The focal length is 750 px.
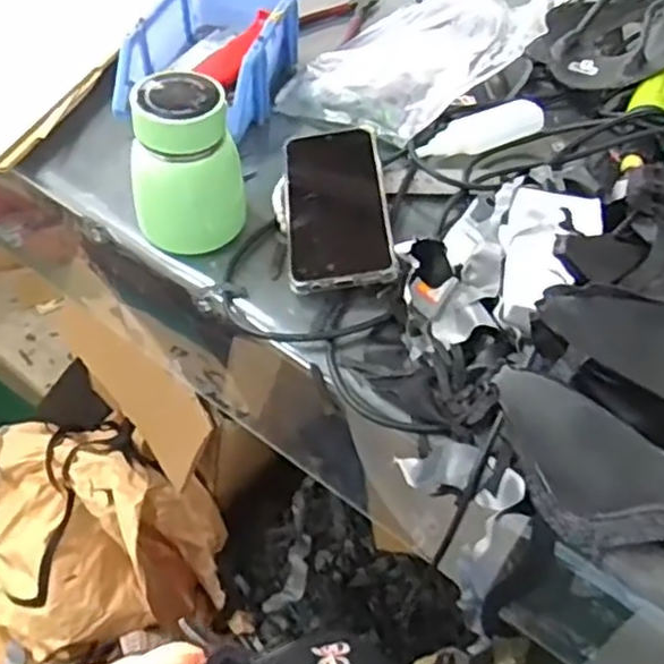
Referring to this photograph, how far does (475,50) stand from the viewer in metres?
0.60

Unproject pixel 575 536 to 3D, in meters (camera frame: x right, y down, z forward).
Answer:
(0.131, 0.109, 0.427)

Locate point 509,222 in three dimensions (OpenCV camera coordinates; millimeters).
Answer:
(131, -83, 558)

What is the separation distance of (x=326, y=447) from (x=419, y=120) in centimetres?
43.8

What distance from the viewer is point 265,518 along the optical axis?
1088mm

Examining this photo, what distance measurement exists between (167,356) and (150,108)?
48.0 centimetres

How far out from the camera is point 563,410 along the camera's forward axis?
0.46m

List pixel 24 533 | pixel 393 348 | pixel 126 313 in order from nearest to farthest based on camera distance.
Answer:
pixel 393 348 < pixel 126 313 < pixel 24 533

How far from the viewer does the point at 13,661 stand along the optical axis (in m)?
1.18

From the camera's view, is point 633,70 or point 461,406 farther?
point 633,70

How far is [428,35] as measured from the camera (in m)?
0.62

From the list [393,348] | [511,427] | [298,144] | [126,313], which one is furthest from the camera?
[126,313]

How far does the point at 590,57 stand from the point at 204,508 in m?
0.76

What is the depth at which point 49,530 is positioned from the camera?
104.5 centimetres

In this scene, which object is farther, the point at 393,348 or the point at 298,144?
the point at 298,144

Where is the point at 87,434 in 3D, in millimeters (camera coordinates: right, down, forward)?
(-342, 140, 1041)

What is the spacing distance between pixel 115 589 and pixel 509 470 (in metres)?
0.84

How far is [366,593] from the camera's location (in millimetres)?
1031

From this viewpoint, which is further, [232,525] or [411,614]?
[232,525]

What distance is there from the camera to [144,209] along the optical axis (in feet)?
1.77

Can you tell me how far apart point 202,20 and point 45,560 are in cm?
75.7

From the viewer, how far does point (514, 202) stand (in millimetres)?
564

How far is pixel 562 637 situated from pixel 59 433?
685mm
